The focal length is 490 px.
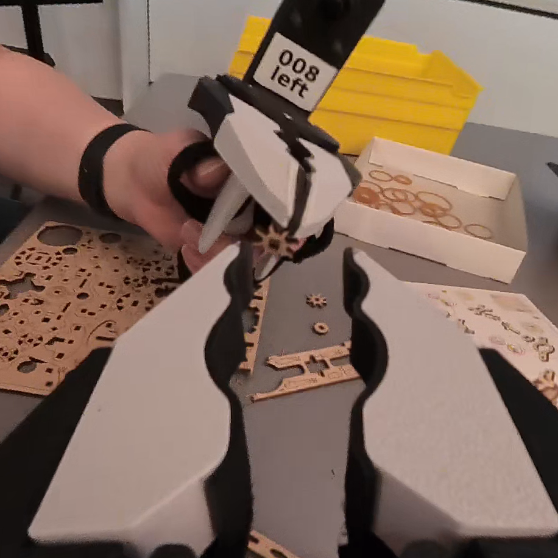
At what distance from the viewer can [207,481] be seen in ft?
0.228

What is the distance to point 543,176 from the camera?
637 millimetres

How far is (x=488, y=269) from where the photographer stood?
417 millimetres

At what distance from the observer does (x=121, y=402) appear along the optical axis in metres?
0.083

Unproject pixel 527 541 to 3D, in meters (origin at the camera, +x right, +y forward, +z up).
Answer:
(0.032, 0.060, -0.033)

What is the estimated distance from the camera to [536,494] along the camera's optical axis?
6.5 cm

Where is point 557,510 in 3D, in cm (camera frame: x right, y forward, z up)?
(3.7, 6.3, -3.1)

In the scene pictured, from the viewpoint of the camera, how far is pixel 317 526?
0.228 meters

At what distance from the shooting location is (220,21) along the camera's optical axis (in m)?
2.718

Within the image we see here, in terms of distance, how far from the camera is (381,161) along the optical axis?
0.585 m

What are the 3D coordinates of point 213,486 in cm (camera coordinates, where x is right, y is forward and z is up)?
(-0.9, 7.0, -2.9)

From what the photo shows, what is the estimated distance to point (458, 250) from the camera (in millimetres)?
416
